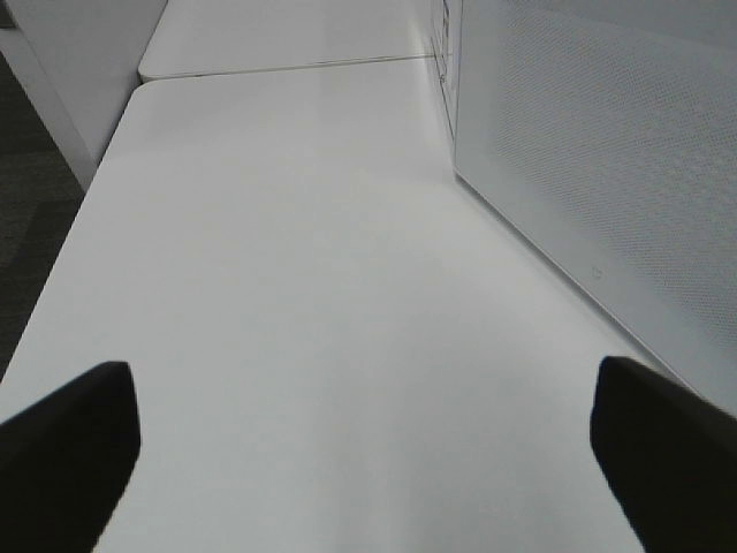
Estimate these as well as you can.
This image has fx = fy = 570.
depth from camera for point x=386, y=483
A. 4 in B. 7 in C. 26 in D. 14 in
D

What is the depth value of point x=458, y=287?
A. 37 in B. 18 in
B

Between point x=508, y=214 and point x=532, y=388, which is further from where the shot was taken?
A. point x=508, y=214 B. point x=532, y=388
A

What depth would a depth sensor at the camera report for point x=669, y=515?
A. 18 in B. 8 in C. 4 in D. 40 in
C

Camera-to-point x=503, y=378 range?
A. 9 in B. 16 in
B

